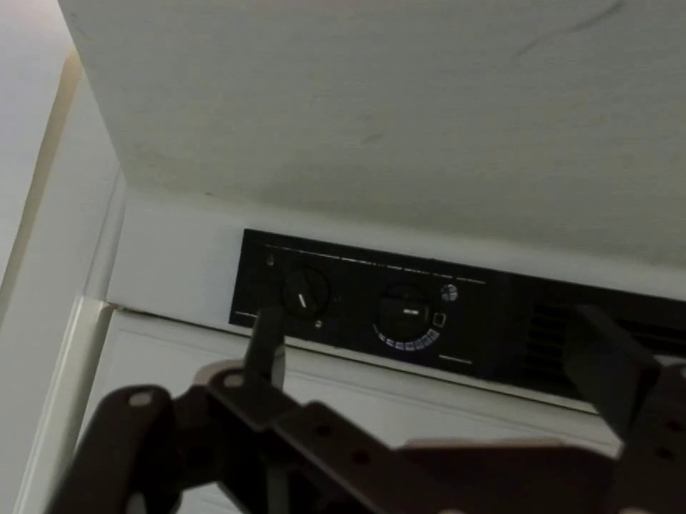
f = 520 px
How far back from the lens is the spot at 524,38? 150 mm
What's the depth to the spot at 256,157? 233 mm
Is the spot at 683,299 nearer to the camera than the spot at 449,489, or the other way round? the spot at 449,489
